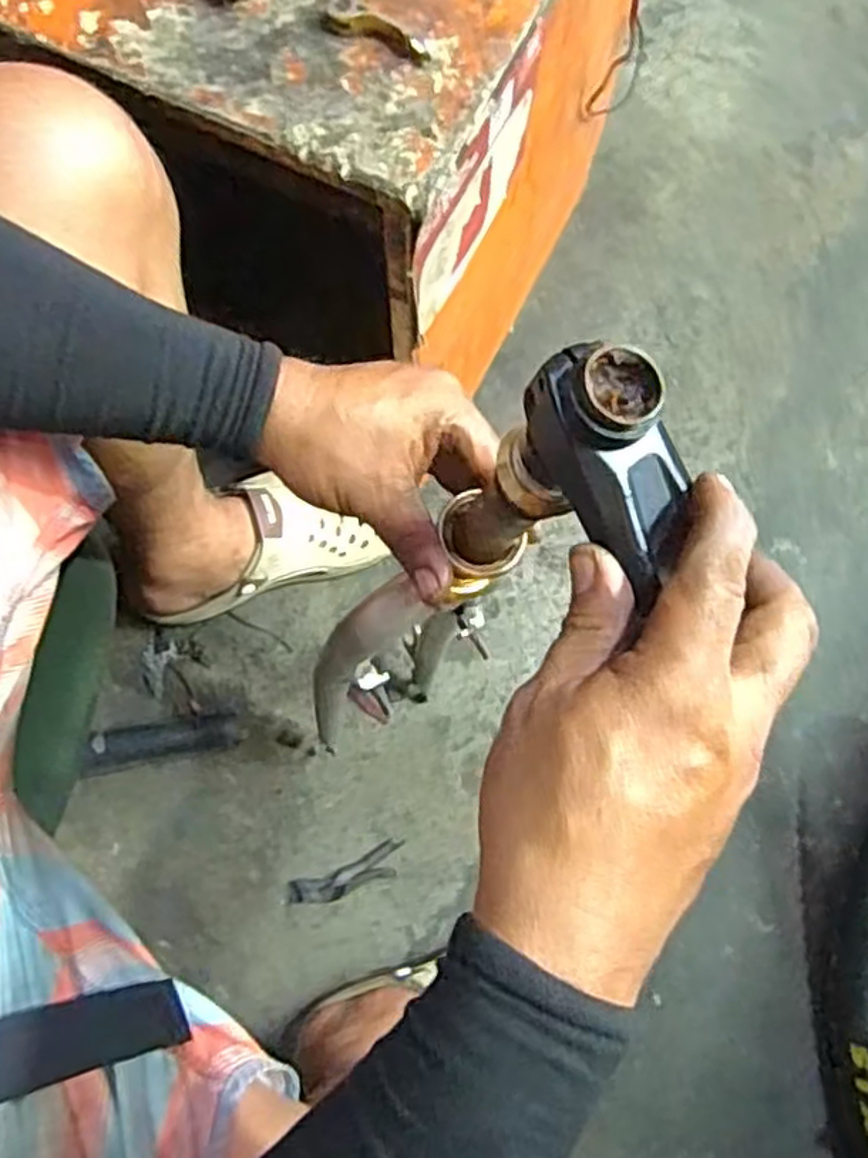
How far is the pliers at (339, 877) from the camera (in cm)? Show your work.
Edges: (287, 895), (402, 844)
Real size across the view ≈ 12.0 cm
Size in the image = √((402 − 287)² + (895 − 844)²) = 126 px
Focal length ≈ 880 px
Depth = focal length × real size ÷ size in the image = 880 × 12.0 ÷ 126 = 83.8 cm
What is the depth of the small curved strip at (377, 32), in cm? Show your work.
Edges: (322, 14), (430, 54)
Real size across the view ≈ 6.8 cm
Size in the image = √((430 − 322)² + (54 − 14)²) = 115 px
Depth = focal length × real size ÷ size in the image = 880 × 6.8 ÷ 115 = 52.0 cm
